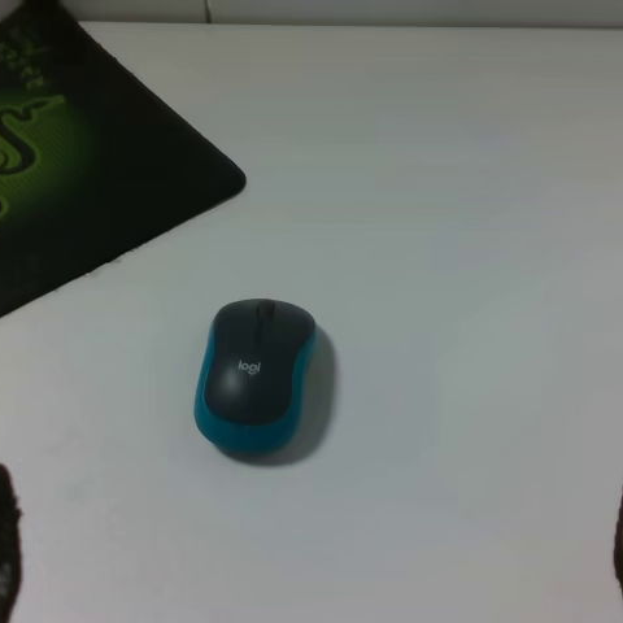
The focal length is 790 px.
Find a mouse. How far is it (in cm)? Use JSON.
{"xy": [261, 338], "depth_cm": 40.3}
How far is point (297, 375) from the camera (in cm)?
39.7
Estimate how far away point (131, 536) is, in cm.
37.7
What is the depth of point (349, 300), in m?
0.47
